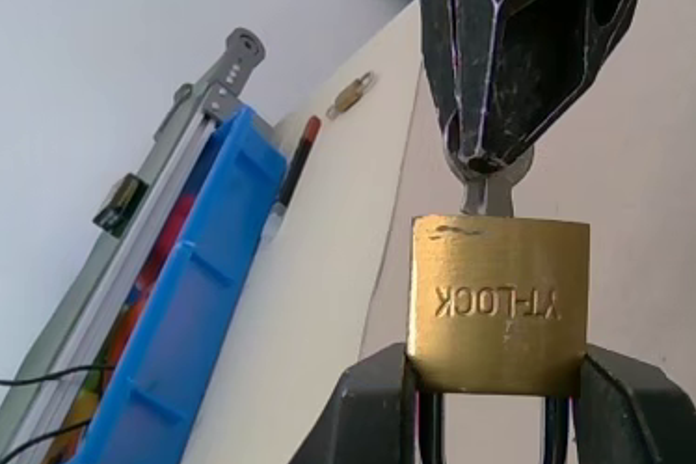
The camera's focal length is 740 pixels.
Width of the padlock greater than 1.4 centimeters?
Yep.
What's the distance to the padlock from the camera position, in cm? A rough figure will do. Just the number.
10
